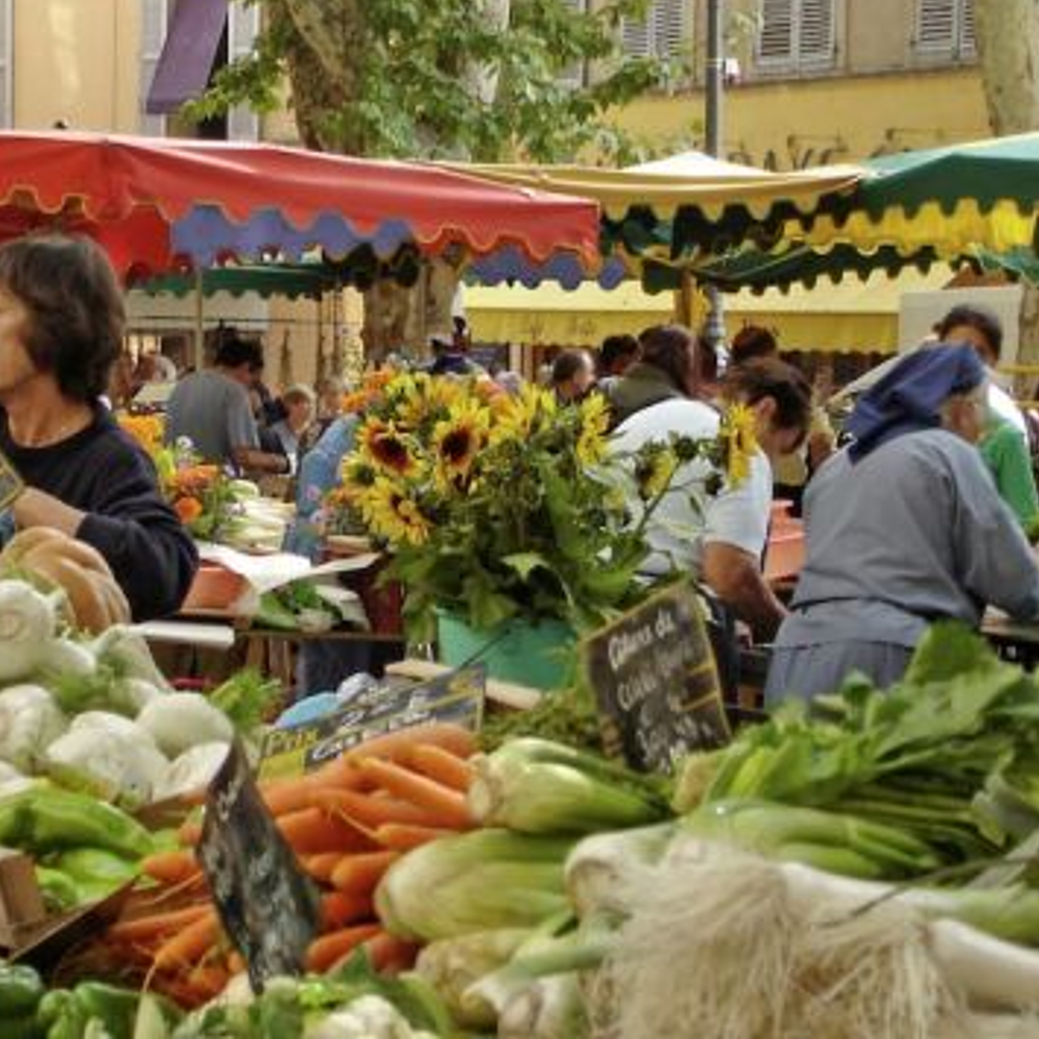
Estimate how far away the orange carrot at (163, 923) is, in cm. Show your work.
Opposite edges: (113, 932), (212, 914)
Real size ≈ 12.0 cm
Size in the image = √((212 − 113)² + (932 − 914)²) = 101 px
Focal length ≈ 2640 px
Depth = focal length × real size ÷ size in the image = 2640 × 12.0 ÷ 101 = 313.7 cm
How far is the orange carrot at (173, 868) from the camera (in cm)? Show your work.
Opposite edges: (141, 874), (197, 860)
Real size ≈ 6.9 cm
Size in the image = √((197 − 141)² + (874 − 860)²) = 58 px
Depth = focal length × real size ÷ size in the image = 2640 × 6.9 ÷ 58 = 314.1 cm
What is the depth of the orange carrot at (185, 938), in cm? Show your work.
Opposite edges: (154, 966), (219, 920)
Real size ≈ 9.1 cm
Size in the image = √((219 − 154)² + (966 − 920)²) = 80 px
Depth = focal length × real size ÷ size in the image = 2640 × 9.1 ÷ 80 = 300.3 cm
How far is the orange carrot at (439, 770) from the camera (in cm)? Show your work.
Opposite edges: (407, 750), (471, 779)
Real size ≈ 8.3 cm
Size in the image = √((471 − 407)² + (779 − 750)²) = 70 px
Depth = focal length × real size ÷ size in the image = 2640 × 8.3 ÷ 70 = 313.0 cm
